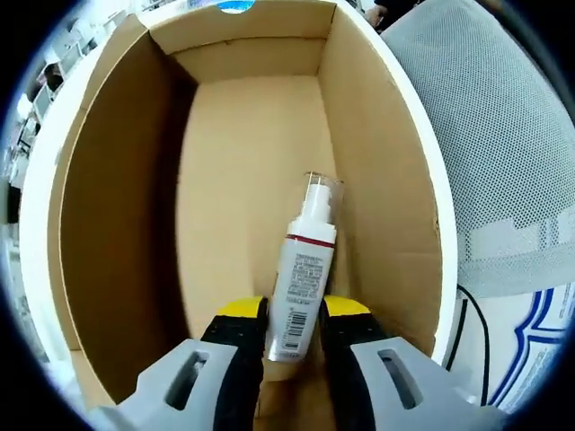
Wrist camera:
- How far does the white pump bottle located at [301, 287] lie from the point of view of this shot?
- Around 3.8 inches
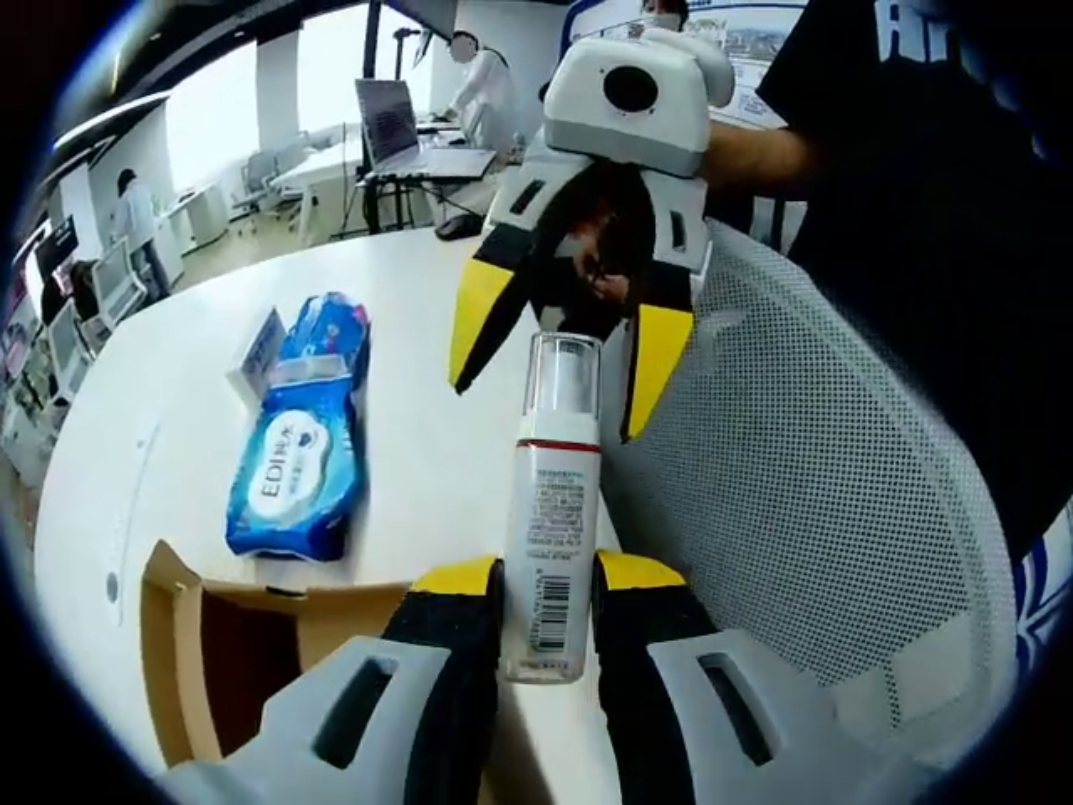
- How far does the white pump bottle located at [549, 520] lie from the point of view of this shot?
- Around 3.9 inches
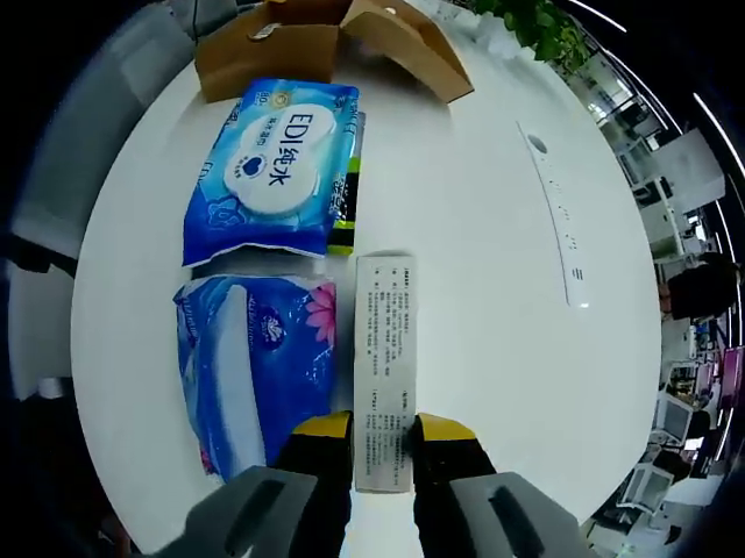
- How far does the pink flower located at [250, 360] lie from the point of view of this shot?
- Around 3.7 inches
